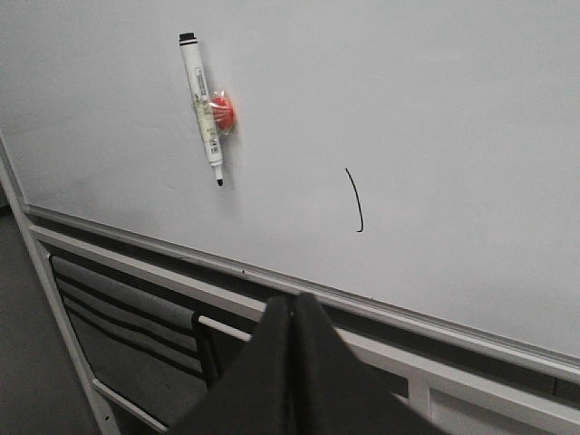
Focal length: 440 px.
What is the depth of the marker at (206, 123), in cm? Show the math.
True size ≈ 13.7 cm
Endpoints: (186, 34), (220, 185)
Size in the image = √((220 - 186)² + (185 - 34)²) = 155 px
Distance = focal length × true size / size in the image = 440 × 13.7 / 155 = 38.9 cm
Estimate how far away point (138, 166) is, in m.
0.529
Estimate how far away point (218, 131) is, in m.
0.410
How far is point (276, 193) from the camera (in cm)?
41.1
